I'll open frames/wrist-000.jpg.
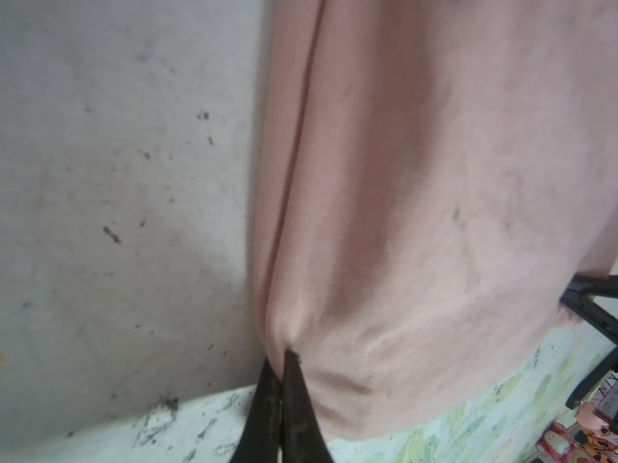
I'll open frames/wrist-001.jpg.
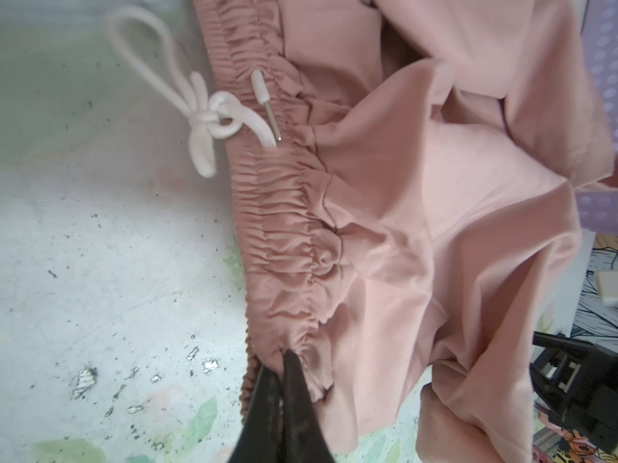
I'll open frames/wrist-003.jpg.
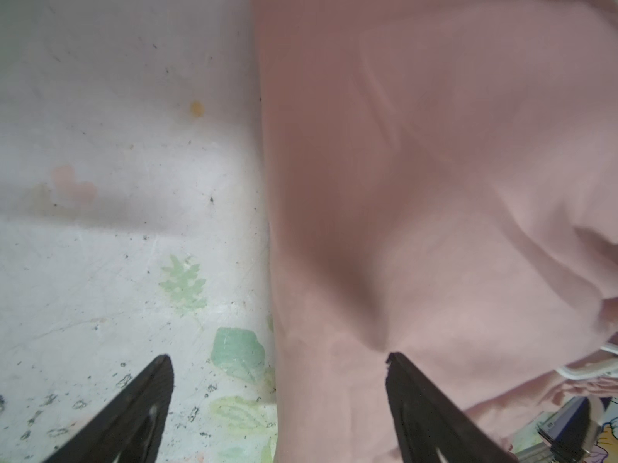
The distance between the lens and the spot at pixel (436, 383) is 19 centimeters.
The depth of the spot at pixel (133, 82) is 9 centimeters.
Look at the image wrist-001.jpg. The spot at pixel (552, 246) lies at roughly 20 centimeters from the camera.
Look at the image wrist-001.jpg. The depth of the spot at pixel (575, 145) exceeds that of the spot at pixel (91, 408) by 7 centimeters.
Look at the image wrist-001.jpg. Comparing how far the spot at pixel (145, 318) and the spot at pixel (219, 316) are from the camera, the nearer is the spot at pixel (145, 318).
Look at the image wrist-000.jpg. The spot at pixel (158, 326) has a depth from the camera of 7 centimeters.
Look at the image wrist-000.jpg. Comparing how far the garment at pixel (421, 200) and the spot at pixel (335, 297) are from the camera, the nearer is the garment at pixel (421, 200).
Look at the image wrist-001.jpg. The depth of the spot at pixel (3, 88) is 10 centimeters.
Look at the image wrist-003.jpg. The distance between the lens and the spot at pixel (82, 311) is 12 centimeters.
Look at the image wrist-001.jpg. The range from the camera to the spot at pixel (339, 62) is 14 centimeters.
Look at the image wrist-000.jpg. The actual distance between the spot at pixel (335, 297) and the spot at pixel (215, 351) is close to 4 centimeters.
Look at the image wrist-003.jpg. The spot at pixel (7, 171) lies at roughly 9 centimeters from the camera.
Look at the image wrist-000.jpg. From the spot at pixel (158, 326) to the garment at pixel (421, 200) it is 8 centimeters.
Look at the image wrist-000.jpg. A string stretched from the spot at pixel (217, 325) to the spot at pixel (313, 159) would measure 6 centimeters.
